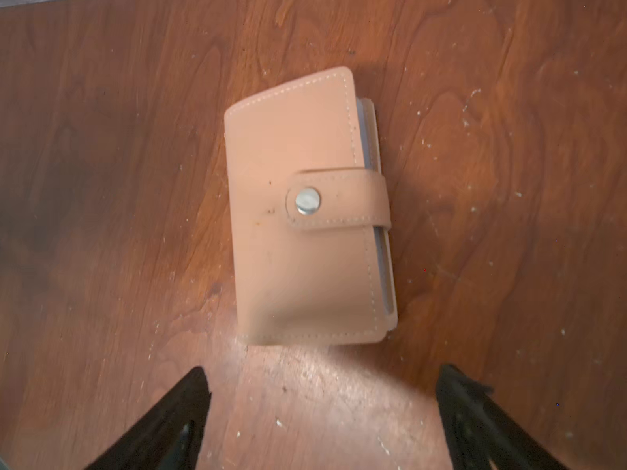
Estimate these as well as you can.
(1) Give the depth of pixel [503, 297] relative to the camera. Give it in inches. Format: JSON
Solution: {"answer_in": 4.2}
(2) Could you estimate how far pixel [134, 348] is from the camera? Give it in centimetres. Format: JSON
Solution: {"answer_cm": 18.5}
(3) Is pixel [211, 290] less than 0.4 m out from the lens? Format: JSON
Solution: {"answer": true}
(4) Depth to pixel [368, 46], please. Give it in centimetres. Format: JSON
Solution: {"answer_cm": 13.0}
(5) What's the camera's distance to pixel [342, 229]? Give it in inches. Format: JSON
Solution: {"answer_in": 4.0}
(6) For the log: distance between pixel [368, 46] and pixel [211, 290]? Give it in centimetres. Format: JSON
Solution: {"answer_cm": 15.1}
